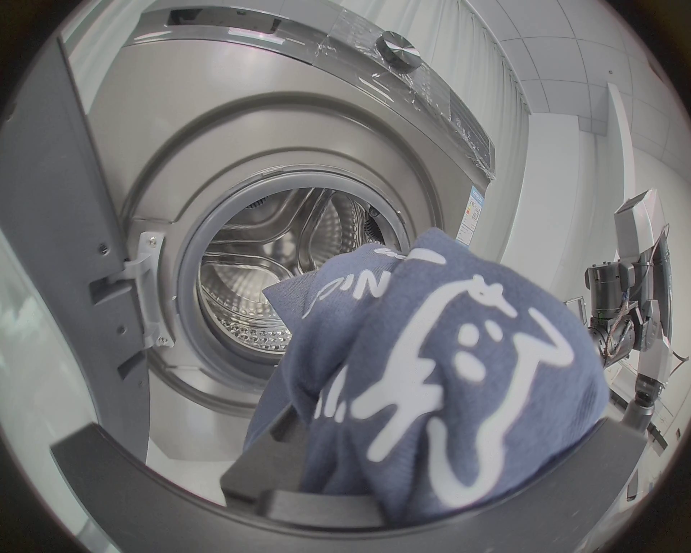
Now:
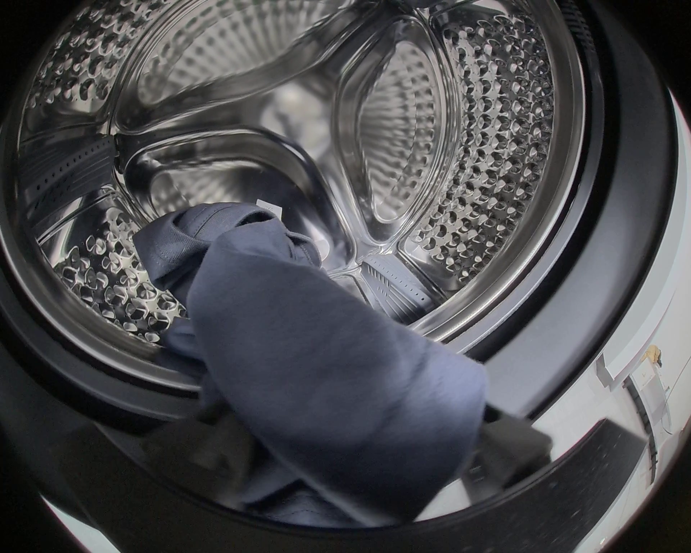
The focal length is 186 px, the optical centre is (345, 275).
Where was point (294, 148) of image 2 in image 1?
[278, 262]
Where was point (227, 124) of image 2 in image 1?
[248, 252]
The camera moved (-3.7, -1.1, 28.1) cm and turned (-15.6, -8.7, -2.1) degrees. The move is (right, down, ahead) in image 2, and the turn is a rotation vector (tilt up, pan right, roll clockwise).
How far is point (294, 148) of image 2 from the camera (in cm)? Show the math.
Same point in image 1: (278, 262)
Lens distortion: too large to triangulate
Estimated depth ≈ 19.8 cm
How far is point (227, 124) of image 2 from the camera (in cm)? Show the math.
Same point in image 1: (248, 252)
Lens distortion: too large to triangulate
Estimated depth ≈ 15.5 cm
